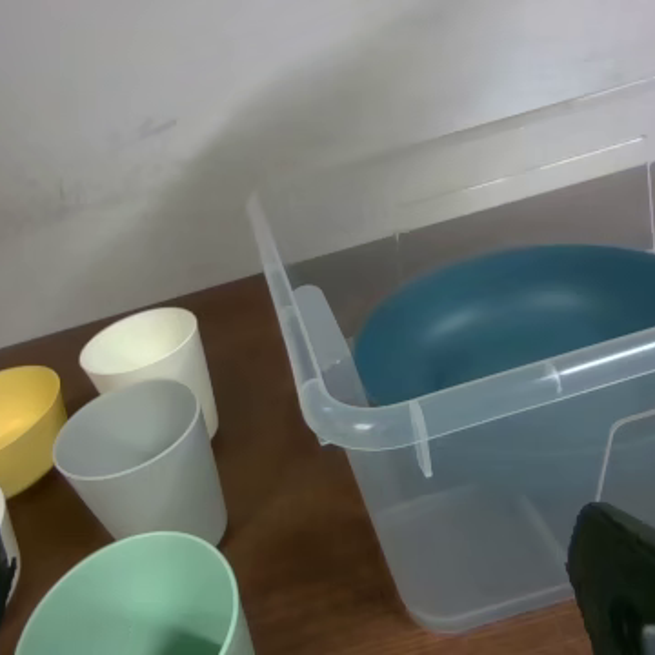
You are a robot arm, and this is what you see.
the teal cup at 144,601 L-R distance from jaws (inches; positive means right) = -2
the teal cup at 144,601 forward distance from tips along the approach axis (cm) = 9
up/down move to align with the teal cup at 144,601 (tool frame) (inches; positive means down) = 5
